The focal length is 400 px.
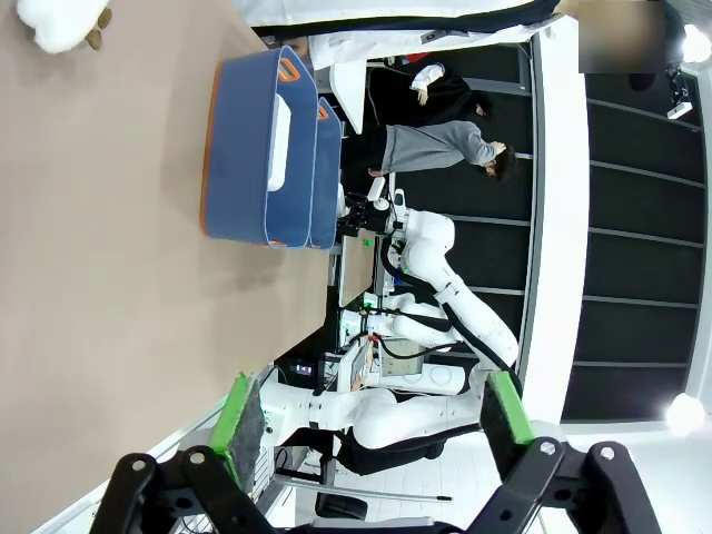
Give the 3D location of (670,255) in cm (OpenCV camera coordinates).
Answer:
(357.3, -38.6, 372.3)

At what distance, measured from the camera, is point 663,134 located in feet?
12.098

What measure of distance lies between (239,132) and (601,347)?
455.0cm

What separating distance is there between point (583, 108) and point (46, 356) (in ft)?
16.841

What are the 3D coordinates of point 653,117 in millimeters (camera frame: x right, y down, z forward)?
(3557, -2100, 3704)

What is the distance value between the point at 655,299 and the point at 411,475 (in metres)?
3.351

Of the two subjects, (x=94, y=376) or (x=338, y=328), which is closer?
(x=94, y=376)

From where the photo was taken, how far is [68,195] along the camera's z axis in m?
0.267

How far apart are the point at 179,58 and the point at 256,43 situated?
0.801 ft

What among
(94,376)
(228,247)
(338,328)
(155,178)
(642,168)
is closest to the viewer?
(94,376)

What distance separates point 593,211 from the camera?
394.3 centimetres

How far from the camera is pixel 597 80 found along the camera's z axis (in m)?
3.863

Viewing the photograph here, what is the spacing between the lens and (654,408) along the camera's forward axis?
377.3 cm

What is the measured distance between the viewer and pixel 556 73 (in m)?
3.974

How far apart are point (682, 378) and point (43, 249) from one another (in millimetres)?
5468

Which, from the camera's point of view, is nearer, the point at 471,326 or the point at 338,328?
the point at 471,326

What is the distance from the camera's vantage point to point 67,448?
10.42 inches

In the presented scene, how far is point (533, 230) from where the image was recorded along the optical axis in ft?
13.797

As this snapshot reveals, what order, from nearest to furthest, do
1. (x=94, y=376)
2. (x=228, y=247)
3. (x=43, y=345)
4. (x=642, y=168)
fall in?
1. (x=43, y=345)
2. (x=94, y=376)
3. (x=228, y=247)
4. (x=642, y=168)

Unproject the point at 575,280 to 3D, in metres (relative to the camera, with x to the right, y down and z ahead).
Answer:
(2.332, -0.083, 4.008)

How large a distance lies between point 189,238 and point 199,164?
0.100m

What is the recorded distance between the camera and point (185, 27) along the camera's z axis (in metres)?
0.385
